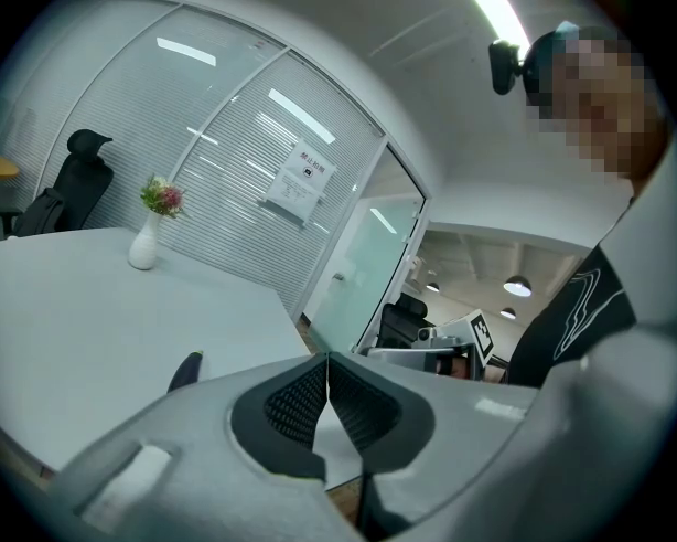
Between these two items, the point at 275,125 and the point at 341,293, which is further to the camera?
the point at 341,293

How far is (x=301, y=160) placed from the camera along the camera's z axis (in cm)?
100.0

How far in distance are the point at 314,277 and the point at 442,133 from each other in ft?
8.969

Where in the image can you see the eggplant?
[185,371]

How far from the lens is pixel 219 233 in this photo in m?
0.849

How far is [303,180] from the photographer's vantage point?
1.047 m

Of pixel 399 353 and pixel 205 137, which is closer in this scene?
pixel 399 353

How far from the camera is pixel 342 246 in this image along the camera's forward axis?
2.671 meters

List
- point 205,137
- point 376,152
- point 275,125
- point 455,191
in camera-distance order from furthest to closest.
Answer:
point 455,191 > point 376,152 > point 275,125 > point 205,137

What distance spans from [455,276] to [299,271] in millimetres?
5634

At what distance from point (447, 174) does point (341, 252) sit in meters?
2.032

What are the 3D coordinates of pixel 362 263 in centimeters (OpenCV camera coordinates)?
(32.4, -10.6, 226.1)

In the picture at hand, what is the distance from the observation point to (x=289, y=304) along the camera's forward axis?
3.968 ft

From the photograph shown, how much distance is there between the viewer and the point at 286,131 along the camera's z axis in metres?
0.901

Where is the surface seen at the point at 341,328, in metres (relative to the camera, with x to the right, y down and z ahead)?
(0.038, 0.733, 2.055)

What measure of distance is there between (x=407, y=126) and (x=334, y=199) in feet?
4.471

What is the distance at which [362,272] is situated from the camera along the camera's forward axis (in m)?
2.199

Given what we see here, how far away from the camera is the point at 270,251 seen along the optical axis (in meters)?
1.051
